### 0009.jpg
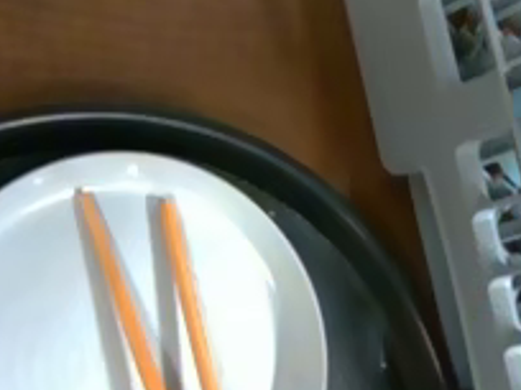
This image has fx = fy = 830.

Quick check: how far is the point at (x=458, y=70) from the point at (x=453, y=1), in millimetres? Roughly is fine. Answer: 42 millimeters
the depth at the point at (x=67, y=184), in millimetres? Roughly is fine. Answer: 395 millimeters
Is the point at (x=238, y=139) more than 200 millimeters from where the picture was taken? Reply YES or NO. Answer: YES
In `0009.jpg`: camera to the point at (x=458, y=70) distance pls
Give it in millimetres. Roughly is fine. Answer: 478 millimeters
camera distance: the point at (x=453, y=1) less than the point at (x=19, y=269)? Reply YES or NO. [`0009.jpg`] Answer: NO
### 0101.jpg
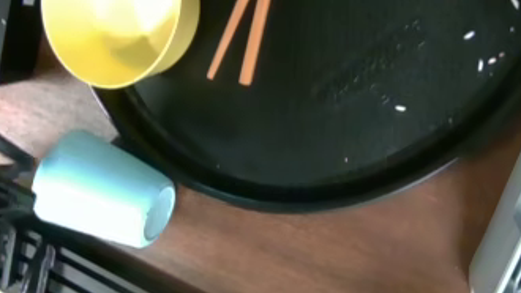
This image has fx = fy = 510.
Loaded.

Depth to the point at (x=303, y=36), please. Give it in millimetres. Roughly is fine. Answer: 346 millimeters
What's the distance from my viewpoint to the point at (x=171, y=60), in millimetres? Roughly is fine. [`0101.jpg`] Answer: 365 millimeters
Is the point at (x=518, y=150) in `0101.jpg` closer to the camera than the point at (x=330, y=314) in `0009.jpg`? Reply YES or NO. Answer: YES
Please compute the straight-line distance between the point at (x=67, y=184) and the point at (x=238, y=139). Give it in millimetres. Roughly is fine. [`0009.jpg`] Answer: 86 millimeters
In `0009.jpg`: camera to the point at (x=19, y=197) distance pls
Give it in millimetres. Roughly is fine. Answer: 380 millimeters
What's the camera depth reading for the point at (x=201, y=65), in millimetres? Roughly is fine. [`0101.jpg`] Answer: 380 millimeters
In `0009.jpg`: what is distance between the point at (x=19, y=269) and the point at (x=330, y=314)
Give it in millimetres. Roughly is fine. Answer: 163 millimeters
